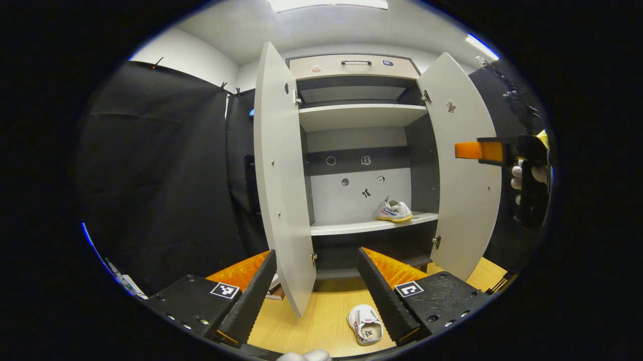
farthest of the point at x=319, y=198 and the point at x=303, y=240: the point at x=319, y=198
viewer distance to the point at x=425, y=111: 45.4 centimetres
camera-to-point at x=285, y=279 distance: 24.3 centimetres
